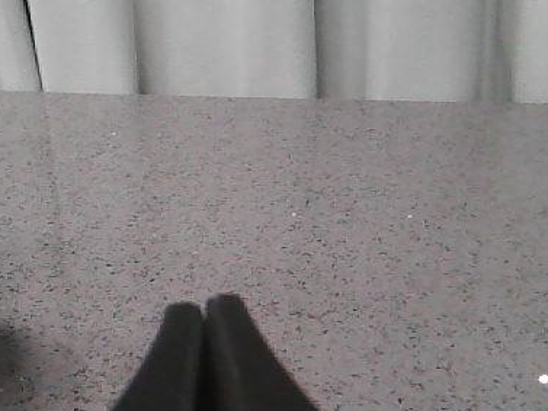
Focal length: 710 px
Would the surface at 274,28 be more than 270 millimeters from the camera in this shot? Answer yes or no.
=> yes
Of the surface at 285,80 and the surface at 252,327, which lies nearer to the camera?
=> surface at 252,327
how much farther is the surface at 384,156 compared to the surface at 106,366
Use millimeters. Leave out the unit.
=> 200
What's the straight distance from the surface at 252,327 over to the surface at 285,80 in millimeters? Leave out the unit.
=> 562
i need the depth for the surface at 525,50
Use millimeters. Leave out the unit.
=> 626
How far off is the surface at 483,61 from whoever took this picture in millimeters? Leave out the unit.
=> 640
